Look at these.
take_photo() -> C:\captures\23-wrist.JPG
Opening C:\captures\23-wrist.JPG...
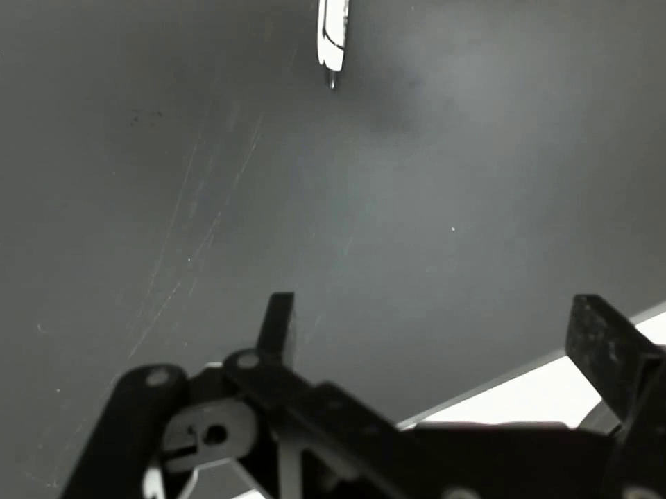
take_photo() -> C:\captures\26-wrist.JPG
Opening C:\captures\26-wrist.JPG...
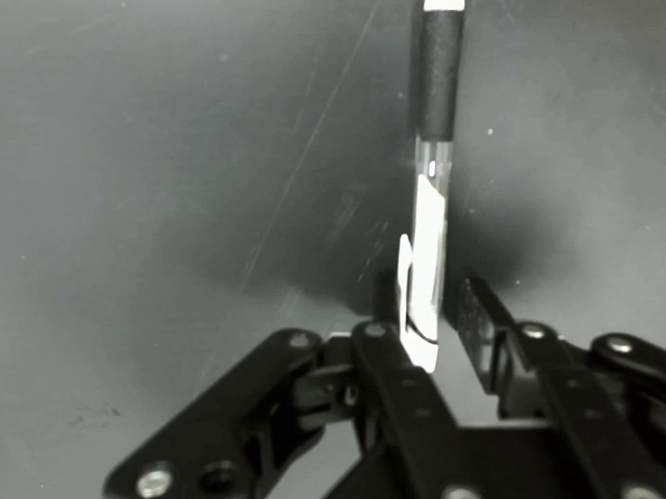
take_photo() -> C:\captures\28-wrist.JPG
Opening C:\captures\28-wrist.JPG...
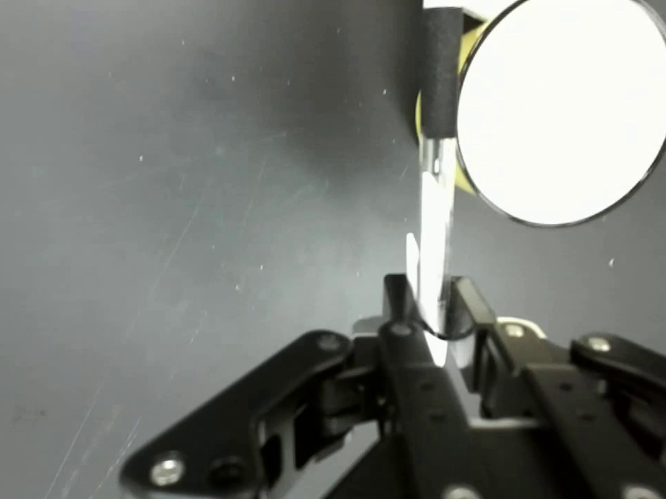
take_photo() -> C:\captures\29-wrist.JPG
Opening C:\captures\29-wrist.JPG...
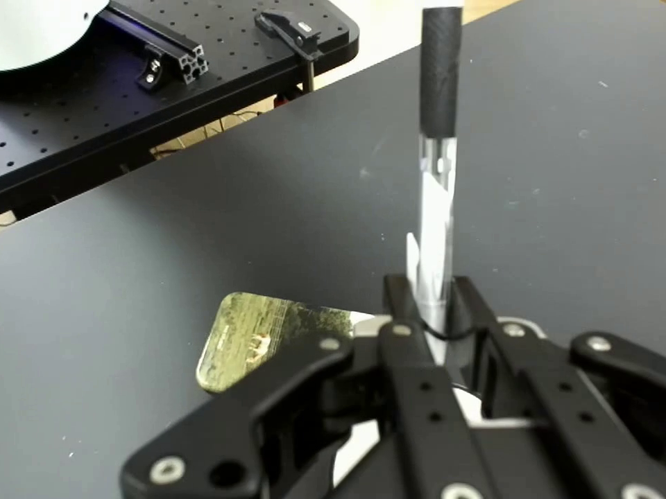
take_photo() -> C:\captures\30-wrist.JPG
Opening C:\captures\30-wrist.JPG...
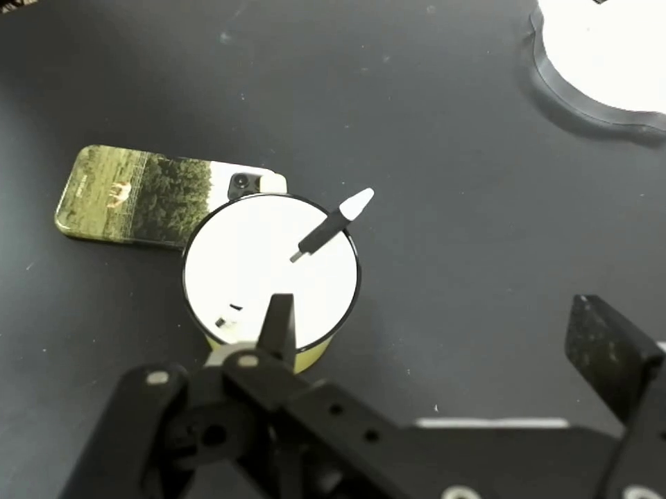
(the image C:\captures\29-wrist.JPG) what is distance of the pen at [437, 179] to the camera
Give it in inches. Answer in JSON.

{"value_in": 5.8}

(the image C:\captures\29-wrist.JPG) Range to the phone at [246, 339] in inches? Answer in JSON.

{"value_in": 14.0}

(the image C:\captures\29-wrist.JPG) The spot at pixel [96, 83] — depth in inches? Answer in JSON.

{"value_in": 20.5}

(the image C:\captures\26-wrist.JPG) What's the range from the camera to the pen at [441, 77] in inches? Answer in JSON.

{"value_in": 5.6}

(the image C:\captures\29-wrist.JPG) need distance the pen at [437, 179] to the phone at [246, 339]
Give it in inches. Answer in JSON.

{"value_in": 9.5}

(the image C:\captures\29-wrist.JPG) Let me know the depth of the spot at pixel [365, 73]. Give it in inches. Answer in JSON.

{"value_in": 20.7}

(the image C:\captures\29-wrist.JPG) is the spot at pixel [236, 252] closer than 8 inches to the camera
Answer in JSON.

{"value": false}

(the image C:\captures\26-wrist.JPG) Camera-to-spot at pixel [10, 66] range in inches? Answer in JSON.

{"value_in": 5.8}

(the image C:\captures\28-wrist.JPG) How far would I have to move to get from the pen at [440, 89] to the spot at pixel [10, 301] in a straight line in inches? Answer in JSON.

{"value_in": 10.6}

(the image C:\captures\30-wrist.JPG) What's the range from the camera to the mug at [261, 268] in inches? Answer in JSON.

{"value_in": 10.6}

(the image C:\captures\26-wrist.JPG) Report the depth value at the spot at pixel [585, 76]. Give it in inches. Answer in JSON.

{"value_in": 5.9}

